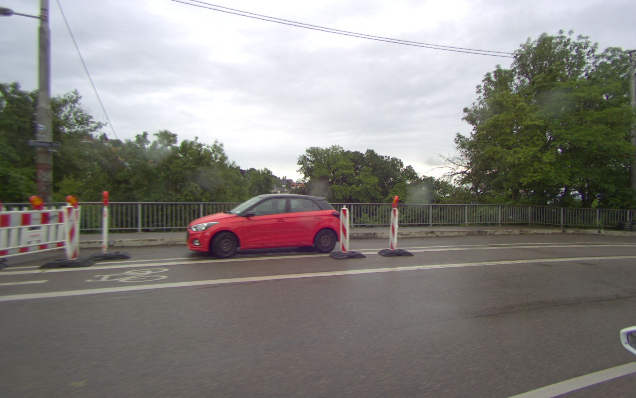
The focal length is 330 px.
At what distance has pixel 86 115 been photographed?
28.4 meters

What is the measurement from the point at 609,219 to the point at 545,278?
1587cm

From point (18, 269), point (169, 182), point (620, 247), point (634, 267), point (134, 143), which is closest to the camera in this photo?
point (18, 269)

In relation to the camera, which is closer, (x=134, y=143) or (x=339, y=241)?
(x=339, y=241)

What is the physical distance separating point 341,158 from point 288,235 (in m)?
50.5

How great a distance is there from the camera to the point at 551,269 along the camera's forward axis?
695 centimetres

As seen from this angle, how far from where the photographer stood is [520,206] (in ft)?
56.3

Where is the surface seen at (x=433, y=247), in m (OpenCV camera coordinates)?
(3.29, 1.29, 9.47)

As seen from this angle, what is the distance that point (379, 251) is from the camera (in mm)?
8426

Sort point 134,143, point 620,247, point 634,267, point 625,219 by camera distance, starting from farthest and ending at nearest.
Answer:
point 134,143
point 625,219
point 620,247
point 634,267

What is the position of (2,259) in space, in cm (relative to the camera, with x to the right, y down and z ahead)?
(-651, 114, 668)

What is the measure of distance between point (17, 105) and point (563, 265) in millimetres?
30346

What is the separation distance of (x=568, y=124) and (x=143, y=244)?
19852mm

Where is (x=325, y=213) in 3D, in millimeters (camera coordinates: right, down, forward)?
(133, 299, 8483)

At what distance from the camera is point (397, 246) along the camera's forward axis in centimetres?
972

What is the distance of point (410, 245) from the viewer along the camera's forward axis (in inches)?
378

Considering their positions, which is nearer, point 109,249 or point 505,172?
point 109,249

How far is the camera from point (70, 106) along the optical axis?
28924mm

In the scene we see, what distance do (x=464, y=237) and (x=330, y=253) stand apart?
19.9 feet

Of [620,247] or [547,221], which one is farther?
[547,221]

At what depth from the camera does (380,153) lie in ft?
248

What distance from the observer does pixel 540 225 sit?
1533 cm

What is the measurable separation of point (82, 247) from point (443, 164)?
19681 millimetres
